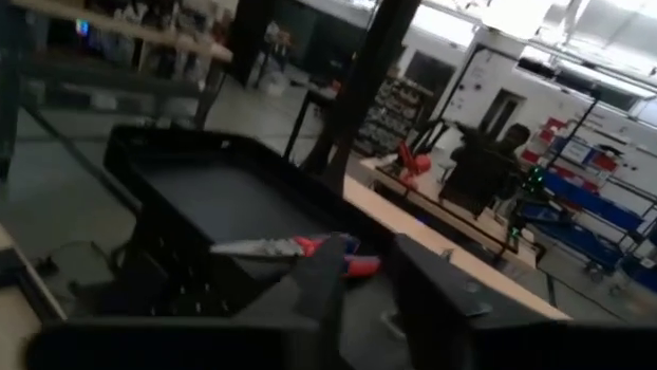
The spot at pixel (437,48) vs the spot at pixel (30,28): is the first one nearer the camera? No.
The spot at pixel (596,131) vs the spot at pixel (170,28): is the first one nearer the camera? No.
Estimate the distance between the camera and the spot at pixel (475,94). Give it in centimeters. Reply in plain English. 454cm from the camera.
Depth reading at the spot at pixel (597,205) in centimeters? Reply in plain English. I'd estimate 433cm.
